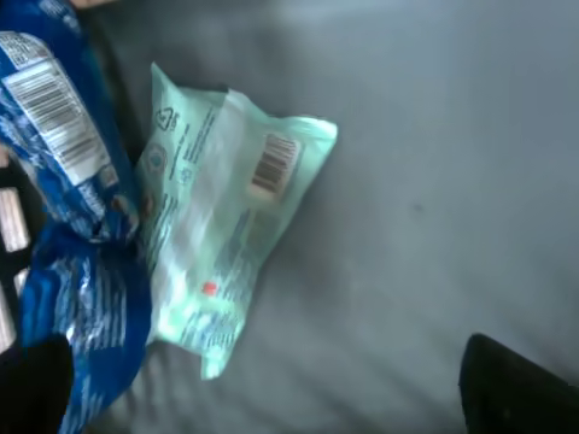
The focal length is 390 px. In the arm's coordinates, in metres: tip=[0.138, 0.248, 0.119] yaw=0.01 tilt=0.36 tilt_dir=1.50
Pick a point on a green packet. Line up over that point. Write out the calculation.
Green packet: pixel (230, 162)
Going straight down, the gripper lands at: (252, 276)
Offset right in the picture ≈ -0.009 m
Offset up in the picture ≈ 0.049 m
Picture right, in the arm's axes = (cos(yaw), sin(yaw)) = (cos(0.01), sin(0.01)) = (1.000, 0.010)
Picture up, in the arm's axes = (-sin(yaw), cos(yaw)) = (-0.010, 1.000)
Move = offset right · picture right + offset up · picture up = -0.009 · (1.000, 0.010) + 0.049 · (-0.010, 1.000) = (-0.009, 0.049) m
Target = tip + move = (0.138, 0.248) + (-0.009, 0.049) = (0.129, 0.297) m
Length of the move = √((-0.009)² + 0.049²) = 0.050 m
Lined up before the move (within 0.02 m)? 0.050 ≥ 0.02, so no
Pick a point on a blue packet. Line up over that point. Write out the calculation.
Blue packet: pixel (3, 50)
Going straight down, the gripper lands at: (252, 276)
Offset right in the picture ≈ -0.072 m
Offset up in the picture ≈ 0.079 m
Picture right, in the arm's axes = (cos(yaw), sin(yaw)) = (cos(0.01), sin(0.01)) = (1.000, 0.010)
Picture up, in the arm's axes = (-sin(yaw), cos(yaw)) = (-0.010, 1.000)
Move = offset right · picture right + offset up · picture up = -0.072 · (1.000, 0.010) + 0.079 · (-0.010, 1.000) = (-0.073, 0.078) m
Target = tip + move = (0.138, 0.248) + (-0.073, 0.078) = (0.065, 0.326) m
Length of the move = √((-0.073)² + 0.078²) = 0.107 m
Lined up before the move (within 0.02 m)? 0.107 ≥ 0.02, so no
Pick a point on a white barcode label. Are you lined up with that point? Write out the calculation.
White barcode label: pixel (46, 97)
Going straight down, the gripper lands at: (252, 276)
Offset right in the picture ≈ -0.064 m
Offset up in the picture ≈ 0.067 m
Picture right, in the arm's axes = (cos(yaw), sin(yaw)) = (cos(0.01), sin(0.01)) = (1.000, 0.010)
Picture up, in the arm's axes = (-sin(yaw), cos(yaw)) = (-0.010, 1.000)
Move = offset right · picture right + offset up · picture up = -0.064 · (1.000, 0.010) + 0.067 · (-0.010, 1.000) = (-0.065, 0.066) m
Target = tip + move = (0.138, 0.248) + (-0.065, 0.066) = (0.073, 0.314) m
Length of the move = √((-0.065)² + 0.066²) = 0.093 m
Lined up (within 0.02 m)? 0.093 ≥ 0.02, so no
